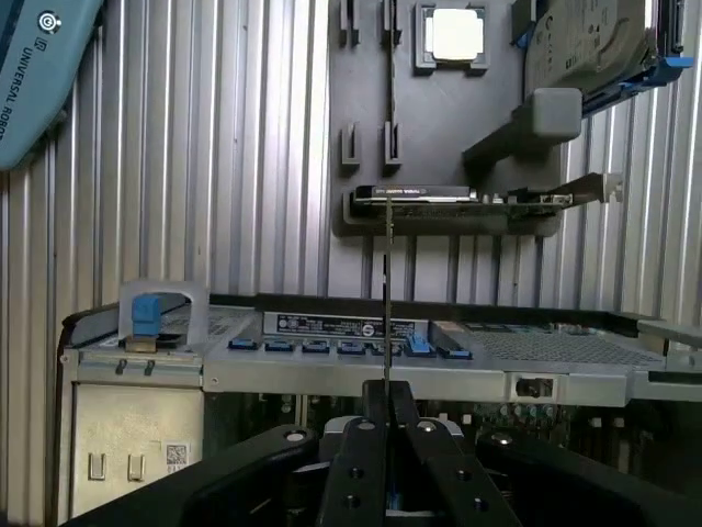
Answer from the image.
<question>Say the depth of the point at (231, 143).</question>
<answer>around 37.8 centimeters</answer>
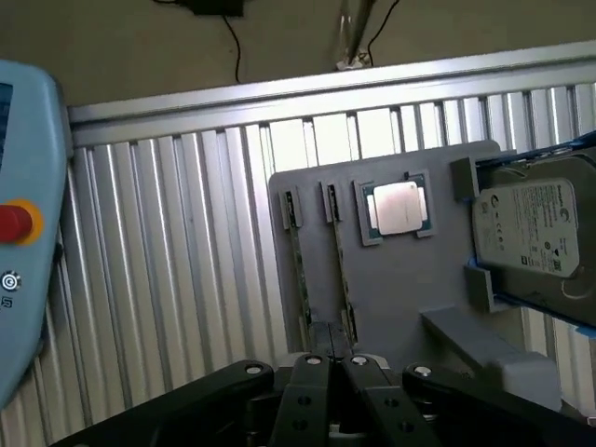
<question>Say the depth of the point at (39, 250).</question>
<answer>around 29.3 centimeters</answer>
